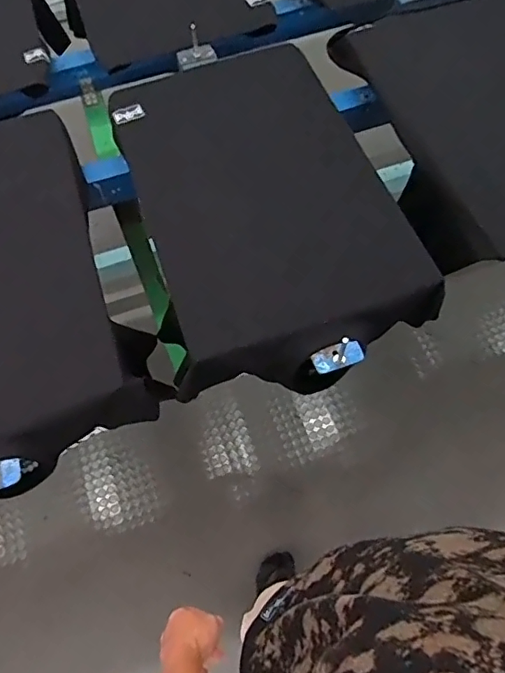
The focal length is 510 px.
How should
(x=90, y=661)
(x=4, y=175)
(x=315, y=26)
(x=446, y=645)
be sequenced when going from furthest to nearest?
(x=90, y=661) > (x=315, y=26) > (x=4, y=175) > (x=446, y=645)

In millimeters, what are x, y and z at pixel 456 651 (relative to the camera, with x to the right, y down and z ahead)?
(96, 148, 238)

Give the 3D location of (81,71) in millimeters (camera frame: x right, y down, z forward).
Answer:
(-372, -580, 1110)

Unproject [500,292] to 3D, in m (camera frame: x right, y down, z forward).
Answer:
(0.886, -0.156, 1.812)

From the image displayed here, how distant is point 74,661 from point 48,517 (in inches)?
14.86

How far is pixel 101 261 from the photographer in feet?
5.08

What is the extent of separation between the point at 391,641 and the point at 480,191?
764 millimetres

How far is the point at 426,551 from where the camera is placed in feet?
1.35

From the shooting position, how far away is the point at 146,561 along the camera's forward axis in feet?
4.67

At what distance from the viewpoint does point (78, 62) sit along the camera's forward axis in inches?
43.13

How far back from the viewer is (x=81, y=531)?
1.44m

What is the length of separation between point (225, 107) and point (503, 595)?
0.90 m

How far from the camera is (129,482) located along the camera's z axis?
1475 millimetres

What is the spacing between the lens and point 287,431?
149.7 cm

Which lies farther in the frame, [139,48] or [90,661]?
[90,661]

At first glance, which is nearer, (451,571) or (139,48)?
(451,571)

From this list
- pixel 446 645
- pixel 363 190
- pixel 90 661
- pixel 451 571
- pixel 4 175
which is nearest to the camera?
pixel 446 645

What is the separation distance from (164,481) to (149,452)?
104mm

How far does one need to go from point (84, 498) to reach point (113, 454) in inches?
5.61

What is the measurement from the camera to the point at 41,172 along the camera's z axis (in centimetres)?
107.6

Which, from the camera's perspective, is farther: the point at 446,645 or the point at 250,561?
the point at 250,561

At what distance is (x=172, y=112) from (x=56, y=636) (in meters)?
1.36

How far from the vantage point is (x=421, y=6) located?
1.13 metres
